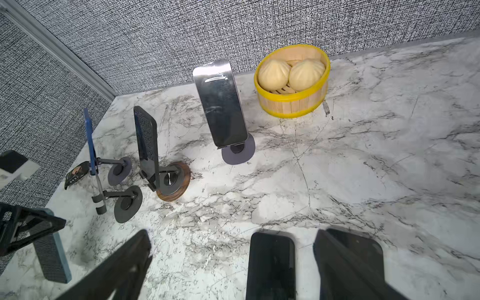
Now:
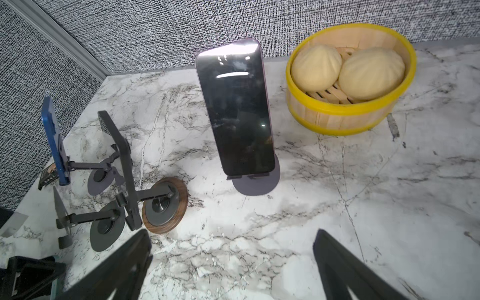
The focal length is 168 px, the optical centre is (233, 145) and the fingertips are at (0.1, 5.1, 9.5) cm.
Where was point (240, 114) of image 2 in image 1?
[222, 103]
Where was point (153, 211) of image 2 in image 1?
[164, 185]
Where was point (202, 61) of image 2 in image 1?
[196, 72]
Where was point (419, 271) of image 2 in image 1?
[339, 188]
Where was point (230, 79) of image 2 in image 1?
[214, 82]
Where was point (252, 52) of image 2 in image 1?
[225, 65]
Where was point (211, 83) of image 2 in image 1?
[202, 85]
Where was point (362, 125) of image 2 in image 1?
[305, 108]
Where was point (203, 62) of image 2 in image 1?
[197, 73]
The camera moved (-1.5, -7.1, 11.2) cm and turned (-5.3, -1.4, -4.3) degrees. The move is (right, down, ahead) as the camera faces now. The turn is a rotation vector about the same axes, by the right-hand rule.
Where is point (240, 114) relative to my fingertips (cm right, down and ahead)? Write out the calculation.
Same point in image 1: (222, 103)
Lens distortion: small
Corrected for the turn = (222, 103) rotated by (5.3, 1.4, 4.3) degrees = (230, 86)
Parallax in y = 86 − 114 = -28 px
Pixels from centre = 86 − 145 = -59 px
Depth = (focal length × move down − pixels from centre × move ahead) ÷ parallax = (168 × (-7.1) − (-59) × 11.2) ÷ (-28) = (-1192.8 − (-660.8)) ÷ (-28) = -532 ÷ (-28) = 19.0 cm
Right of the camera ≈ 0.7 cm
Down from the camera ≈ -3.2 cm
Offset = (right, down, depth) − fingertips = (0.7, -3.2, 19.0) − (0.1, 5.1, 9.5) = (0.6, -8.3, 9.5) cm
Between the fingers? no
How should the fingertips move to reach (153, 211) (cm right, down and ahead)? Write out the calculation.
Same point in image 1: (164, 185)
Lens distortion: small
Corrected for the turn = (164, 185) rotated by (5.3, 1.4, 4.3) degrees = (168, 164)
Parallax in y = 164 − 211 = -47 px
Pixels from centre = 164 − 145 = 19 px
Depth = (focal length × move down − pixels from centre × move ahead) ÷ parallax = (168 × (-7.1) − 19 × 11.2) ÷ (-47) = (-1192.8 − 212.8) ÷ (-47) = -1405.6 ÷ (-47) = 29.9 cm
Right of the camera ≈ -14.3 cm
Down from the camera ≈ 11.0 cm
Offset = (right, down, depth) − fingertips = (-14.3, 11.0, 29.9) − (0.1, 5.1, 9.5) = (-14.4, 5.9, 20.4) cm
Between the fingers? no
